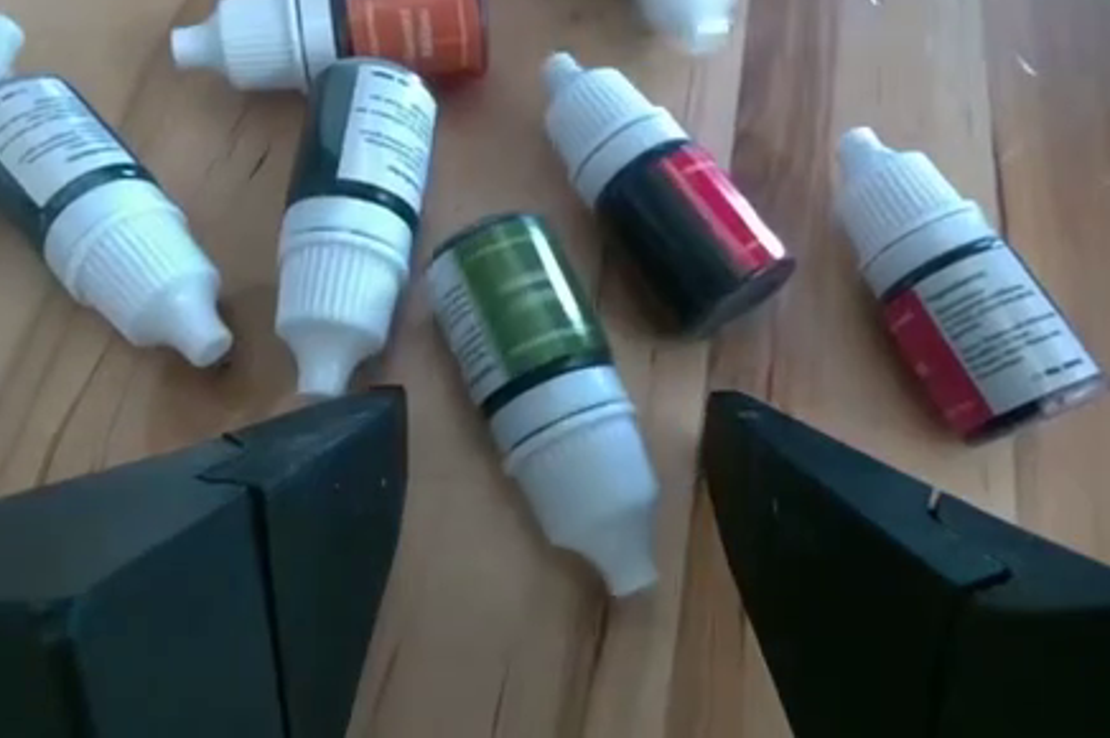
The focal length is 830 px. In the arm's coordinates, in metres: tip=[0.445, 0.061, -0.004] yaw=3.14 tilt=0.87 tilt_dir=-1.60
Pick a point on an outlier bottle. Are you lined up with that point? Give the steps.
Outlier bottle: pixel (991, 347)
Spot straight below the gripper: (568, 422)
Error right in the image ≈ 0.054 m
Error up in the image ≈ 0.007 m
Image right, in the arm's axes = (cos(yaw), sin(yaw)) = (cos(3.14), sin(3.14)) = (-1.000, 0.002)
Image up, in the arm's axes = (-sin(yaw), cos(yaw)) = (-0.002, -1.000)
Move = error right × image right + error up × image up = 0.054 × (-1.000, 0.002) + 0.007 × (-0.002, -1.000) = (-0.054, -0.007) m
Target = tip + move = (0.445, 0.061) + (-0.054, -0.007) = (0.391, 0.054) m
Distance to move = √((-0.054)² + (-0.007)²) = 0.054 m
Lined up (within 0.02 m)? 0.054 ≥ 0.02, so no
